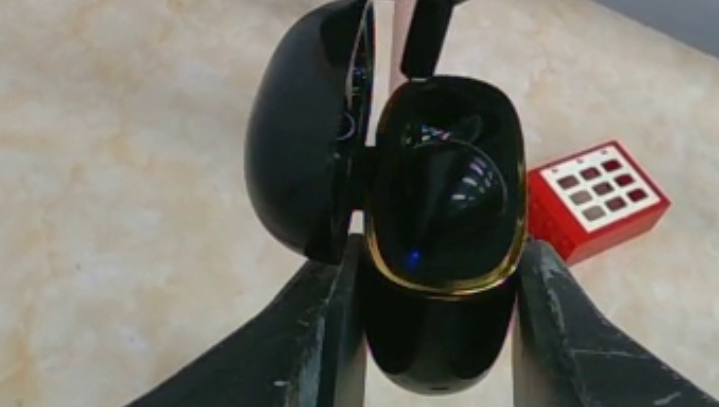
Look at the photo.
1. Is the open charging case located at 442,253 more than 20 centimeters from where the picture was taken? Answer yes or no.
No
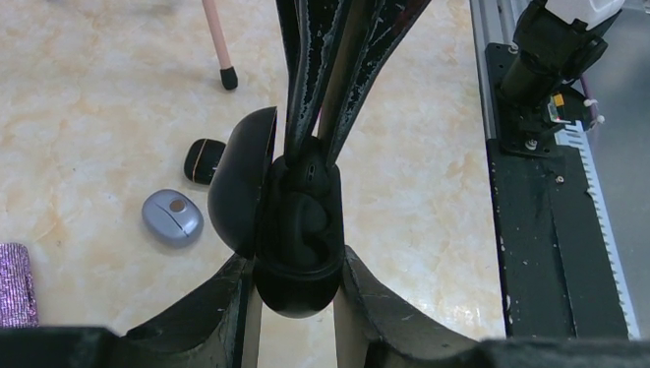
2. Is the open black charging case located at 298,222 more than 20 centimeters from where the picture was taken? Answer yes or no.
No
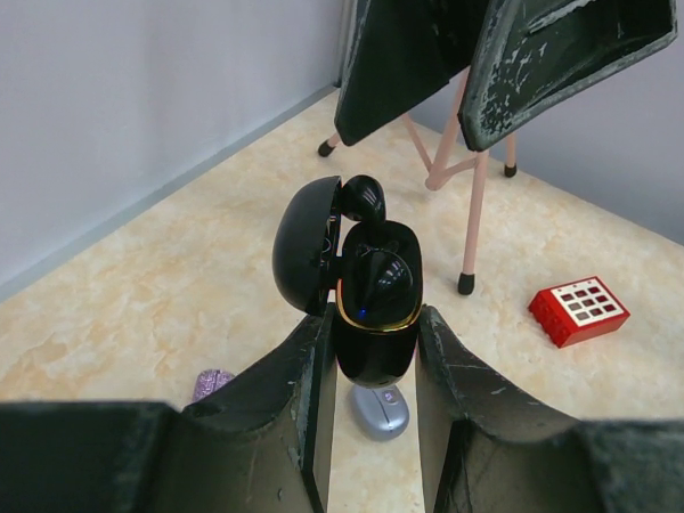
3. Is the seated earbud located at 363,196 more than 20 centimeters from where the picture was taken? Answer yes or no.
No
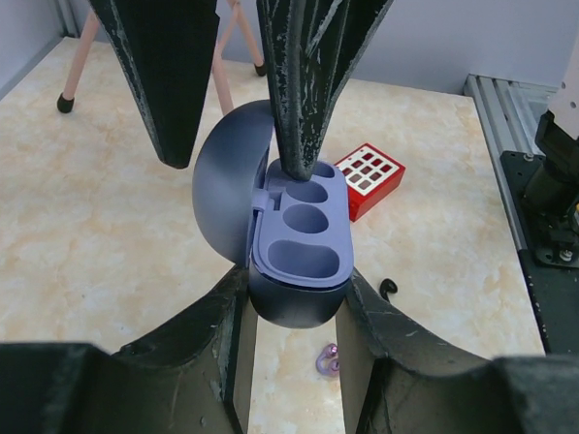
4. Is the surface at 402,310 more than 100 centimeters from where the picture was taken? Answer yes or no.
No
